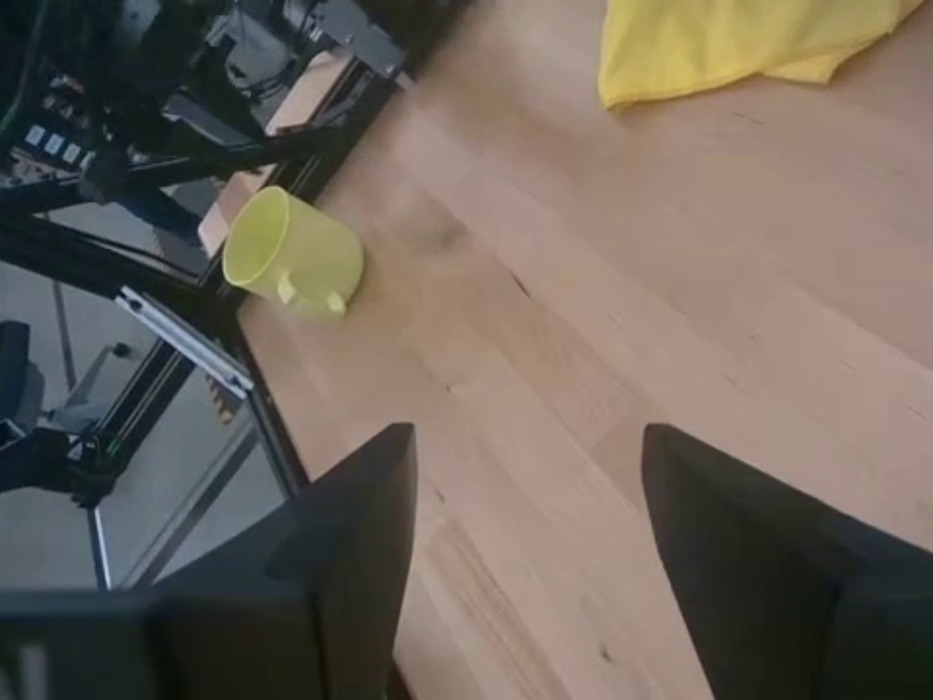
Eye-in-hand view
Prompt: sideways move needed to align with the yellow cloth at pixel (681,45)? Measure in meters. Tell me briefly.
Response: Approximately 0.113 metres right.

Prompt: In the gripper frame, where vertically is the yellow cloth compared with the gripper's line of pointing? Measure in meters. Answer in a sentence.
Response: It's 0.097 metres up.

Prompt: Determine the axial distance between the fingertips and the yellow cloth. Measure in meters. Tell me briefly.
Response: 0.349 metres or so.

